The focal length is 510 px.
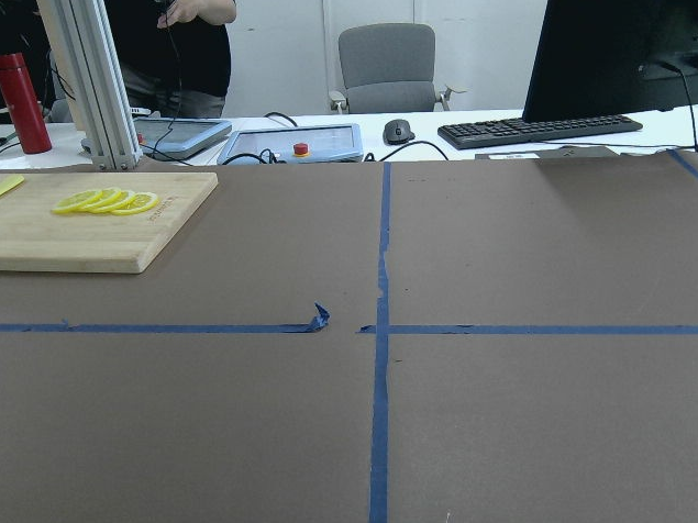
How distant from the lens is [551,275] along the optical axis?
46.7cm

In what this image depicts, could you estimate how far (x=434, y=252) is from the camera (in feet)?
1.683

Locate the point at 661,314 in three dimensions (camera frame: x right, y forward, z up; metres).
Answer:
(0.253, 0.410, -0.043)

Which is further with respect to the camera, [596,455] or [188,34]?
[188,34]

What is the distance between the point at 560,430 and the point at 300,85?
2.488 m

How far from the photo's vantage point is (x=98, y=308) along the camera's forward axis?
0.452m

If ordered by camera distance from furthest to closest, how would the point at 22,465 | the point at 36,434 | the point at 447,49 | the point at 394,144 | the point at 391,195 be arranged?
the point at 447,49 > the point at 394,144 > the point at 391,195 > the point at 36,434 > the point at 22,465

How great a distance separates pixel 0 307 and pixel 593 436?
49.3 centimetres

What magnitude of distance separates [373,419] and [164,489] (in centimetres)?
13.0

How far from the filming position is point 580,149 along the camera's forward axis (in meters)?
0.868

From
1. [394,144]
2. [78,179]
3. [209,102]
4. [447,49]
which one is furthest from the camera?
[447,49]

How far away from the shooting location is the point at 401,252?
51.8 centimetres

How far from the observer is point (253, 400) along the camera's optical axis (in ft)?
1.142

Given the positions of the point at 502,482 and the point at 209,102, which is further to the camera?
the point at 209,102

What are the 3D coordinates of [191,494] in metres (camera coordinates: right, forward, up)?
(-0.089, 0.287, -0.132)

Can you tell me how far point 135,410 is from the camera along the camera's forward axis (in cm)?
34.5

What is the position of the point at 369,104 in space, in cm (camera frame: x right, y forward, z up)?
(9.4, 228.6, 70.6)

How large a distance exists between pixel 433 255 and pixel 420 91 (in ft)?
6.516

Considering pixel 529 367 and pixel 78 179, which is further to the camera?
pixel 78 179

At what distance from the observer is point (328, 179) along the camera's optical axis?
27.55 inches

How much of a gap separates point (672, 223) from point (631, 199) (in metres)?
0.067

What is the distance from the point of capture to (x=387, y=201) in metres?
0.629
